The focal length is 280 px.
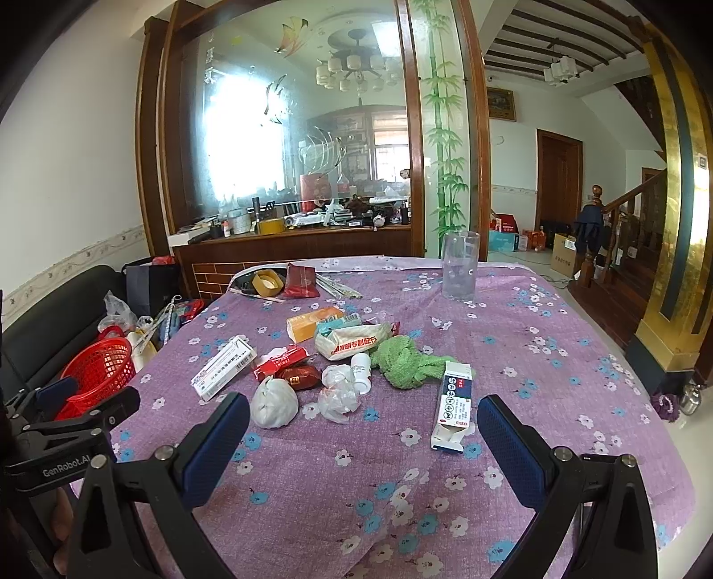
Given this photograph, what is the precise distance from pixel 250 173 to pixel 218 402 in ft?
3.78

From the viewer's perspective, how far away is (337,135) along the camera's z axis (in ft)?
3.18

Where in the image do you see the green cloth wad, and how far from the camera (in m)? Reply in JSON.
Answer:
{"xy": [403, 361], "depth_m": 0.329}

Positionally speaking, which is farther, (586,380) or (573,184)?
(573,184)

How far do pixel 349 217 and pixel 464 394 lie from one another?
87.6cm

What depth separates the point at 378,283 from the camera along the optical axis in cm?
70.2

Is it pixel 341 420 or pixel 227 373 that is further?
pixel 227 373

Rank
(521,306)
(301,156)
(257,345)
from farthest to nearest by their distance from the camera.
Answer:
(301,156) > (521,306) > (257,345)

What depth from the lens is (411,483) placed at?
8.49 inches

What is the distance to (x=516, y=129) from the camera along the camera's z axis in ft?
10.06

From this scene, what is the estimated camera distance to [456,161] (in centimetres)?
92.3

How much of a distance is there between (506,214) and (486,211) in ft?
11.87

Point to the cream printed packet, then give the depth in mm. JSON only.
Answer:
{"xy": [350, 341], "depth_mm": 391}

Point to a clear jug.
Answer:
[460, 265]

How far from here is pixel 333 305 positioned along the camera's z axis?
1.954ft

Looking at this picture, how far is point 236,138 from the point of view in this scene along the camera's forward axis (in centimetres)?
102.4

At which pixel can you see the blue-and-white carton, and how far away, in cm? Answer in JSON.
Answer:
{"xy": [452, 405], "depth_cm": 27.3}

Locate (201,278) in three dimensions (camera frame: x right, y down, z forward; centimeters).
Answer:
(-80.5, -18.8, 121.7)

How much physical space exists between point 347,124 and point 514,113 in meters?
3.90

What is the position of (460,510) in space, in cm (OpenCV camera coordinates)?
(9.3, 18.3, 19.6)

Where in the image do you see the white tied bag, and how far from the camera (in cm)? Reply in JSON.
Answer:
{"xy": [273, 403], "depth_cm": 28.3}

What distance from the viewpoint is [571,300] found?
2.19m
